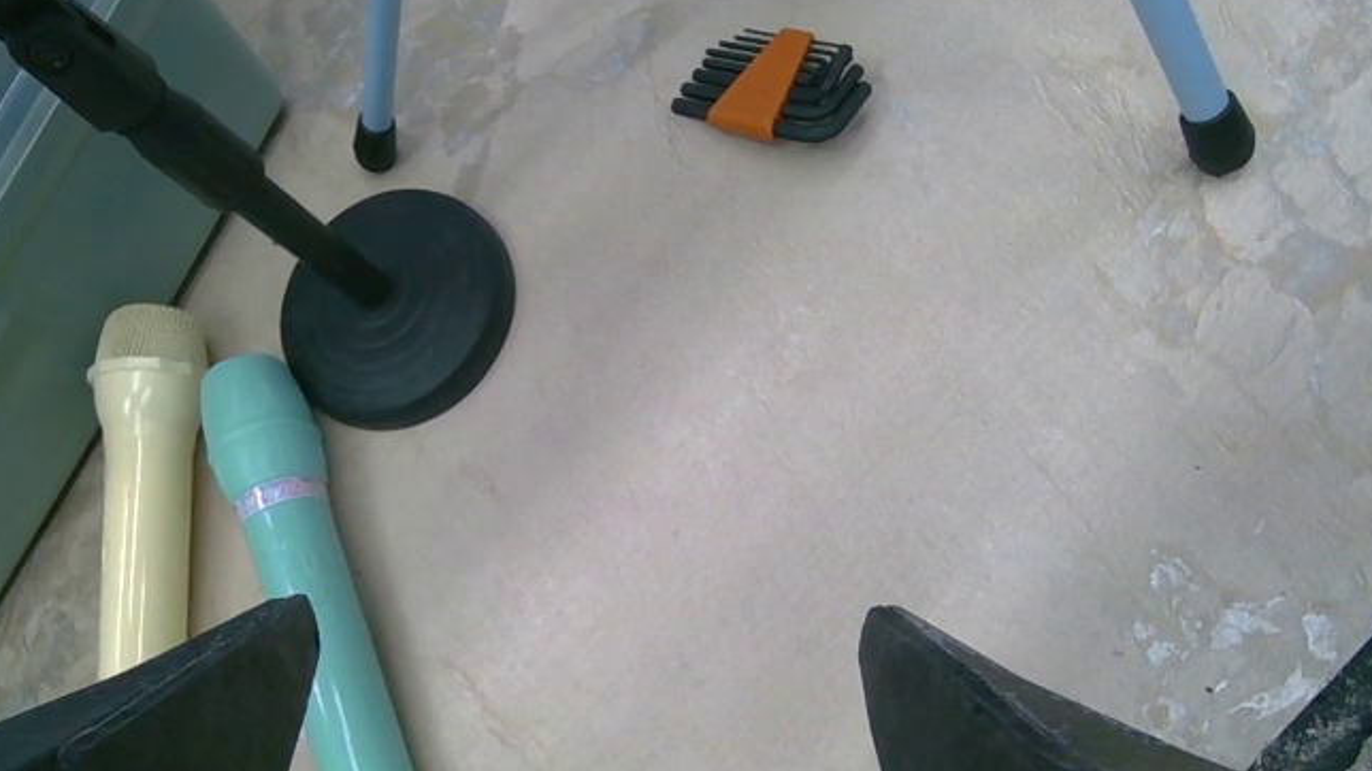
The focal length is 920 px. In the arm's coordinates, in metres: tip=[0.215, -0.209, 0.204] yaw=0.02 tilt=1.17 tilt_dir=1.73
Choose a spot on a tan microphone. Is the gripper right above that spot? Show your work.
Tan microphone: pixel (145, 369)
Where the gripper would land: (777, 695)
Offset right in the image ~ -0.253 m
Offset up in the image ~ 0.133 m
Image right, in the arm's axes = (cos(yaw), sin(yaw)) = (cos(0.02), sin(0.02)) = (1.000, 0.020)
Image up, in the arm's axes = (-sin(yaw), cos(yaw)) = (-0.020, 1.000)
Move = offset right * image right + offset up * image up = -0.253 * (1.000, 0.020) + 0.133 * (-0.020, 1.000) = (-0.256, 0.128) m
New position = tip + move = (0.215, -0.209) + (-0.256, 0.128) = (-0.041, -0.081) m
Distance to move = sqrt((-0.256)**2 + 0.128**2) = 0.286 m
Lined up (within 0.02 m)? 0.286 >= 0.02, so no
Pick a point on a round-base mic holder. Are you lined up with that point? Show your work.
Round-base mic holder: pixel (390, 358)
Where the gripper would land: (777, 695)
Offset right in the image ~ -0.153 m
Offset up in the image ~ 0.137 m
Image right, in the arm's axes = (cos(yaw), sin(yaw)) = (cos(0.02), sin(0.02)) = (1.000, 0.020)
Image up, in the arm's axes = (-sin(yaw), cos(yaw)) = (-0.020, 1.000)
Move = offset right * image right + offset up * image up = -0.153 * (1.000, 0.020) + 0.137 * (-0.020, 1.000) = (-0.156, 0.134) m
New position = tip + move = (0.215, -0.209) + (-0.156, 0.134) = (0.059, -0.075) m
Distance to move = sqrt((-0.156)**2 + 0.134**2) = 0.206 m
Lined up (within 0.02 m)? 0.206 >= 0.02, so no
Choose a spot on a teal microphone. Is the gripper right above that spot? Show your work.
Teal microphone: pixel (265, 444)
Where the gripper would land: (777, 695)
Offset right in the image ~ -0.194 m
Offset up in the image ~ 0.097 m
Image right, in the arm's axes = (cos(yaw), sin(yaw)) = (cos(0.02), sin(0.02)) = (1.000, 0.020)
Image up, in the arm's axes = (-sin(yaw), cos(yaw)) = (-0.020, 1.000)
Move = offset right * image right + offset up * image up = -0.194 * (1.000, 0.020) + 0.097 * (-0.020, 1.000) = (-0.196, 0.093) m
New position = tip + move = (0.215, -0.209) + (-0.196, 0.093) = (0.019, -0.116) m
Distance to move = sqrt((-0.196)**2 + 0.093**2) = 0.217 m
Lined up (within 0.02 m)? 0.217 >= 0.02, so no
